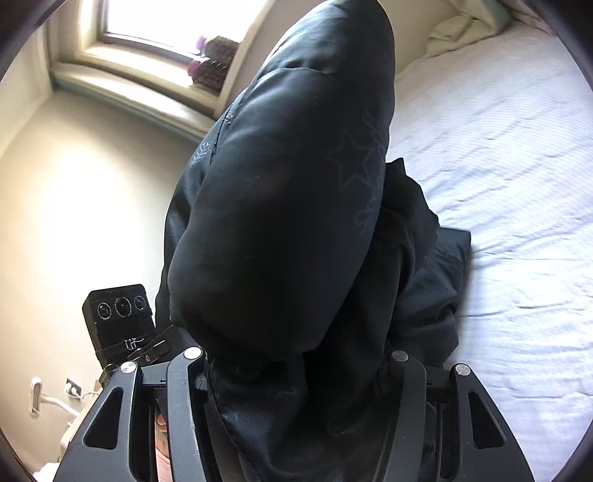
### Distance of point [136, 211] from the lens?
about 1.020 m

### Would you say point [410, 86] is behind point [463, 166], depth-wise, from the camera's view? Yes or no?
yes

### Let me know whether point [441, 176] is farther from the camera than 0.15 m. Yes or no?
yes

